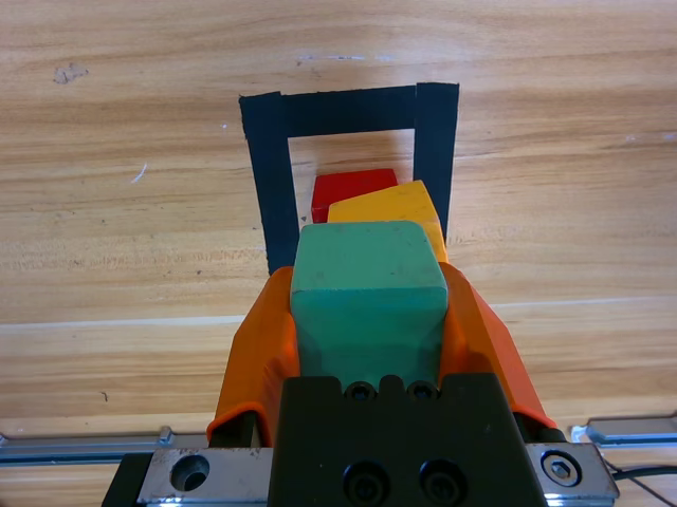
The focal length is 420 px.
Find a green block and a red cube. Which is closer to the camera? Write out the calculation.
Green block: pixel (367, 282), depth ≈ 10.9 cm
Red cube: pixel (336, 187), depth ≈ 20.1 cm
Depths: 10.9 < 20.1
Closer to the camera: green block
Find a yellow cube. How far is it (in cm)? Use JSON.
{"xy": [407, 201], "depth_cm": 16.1}
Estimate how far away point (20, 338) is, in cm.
27.4
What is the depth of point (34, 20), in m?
0.179
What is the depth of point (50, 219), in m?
0.229
